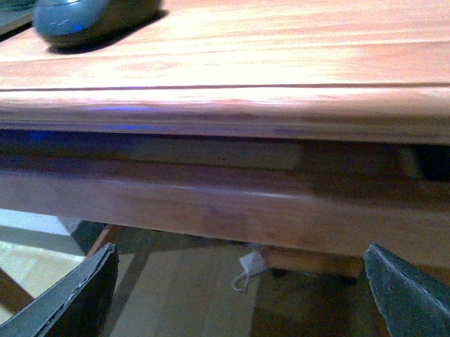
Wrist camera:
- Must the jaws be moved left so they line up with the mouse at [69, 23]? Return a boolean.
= True
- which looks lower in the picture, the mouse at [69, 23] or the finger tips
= The finger tips
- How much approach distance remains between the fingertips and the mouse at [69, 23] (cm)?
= 15.4
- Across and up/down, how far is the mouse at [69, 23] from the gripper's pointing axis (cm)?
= 10.6 to the left; 6.4 up
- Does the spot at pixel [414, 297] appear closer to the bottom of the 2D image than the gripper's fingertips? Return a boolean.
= True
